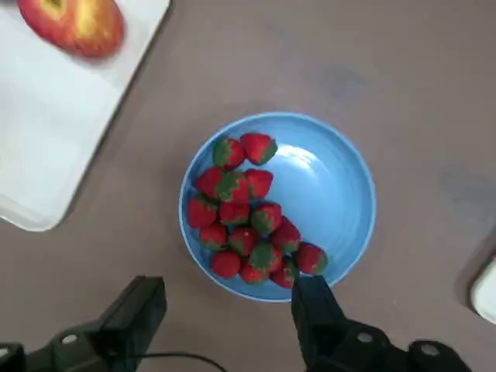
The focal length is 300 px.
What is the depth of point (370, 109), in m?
0.307
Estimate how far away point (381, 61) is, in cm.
29.8
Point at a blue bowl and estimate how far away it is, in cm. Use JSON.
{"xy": [322, 184], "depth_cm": 32.0}
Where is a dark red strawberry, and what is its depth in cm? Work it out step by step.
Pixel: (260, 147)
Edge pixels: (254, 132), (266, 162)
Size in the image = √((266 - 254)² + (162 - 132)²) = 32 px
True size ≈ 3.1 cm
Depth = focal length · true size / size in the image = 300 · 3.1 / 32 = 29.1 cm
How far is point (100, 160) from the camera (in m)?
0.319
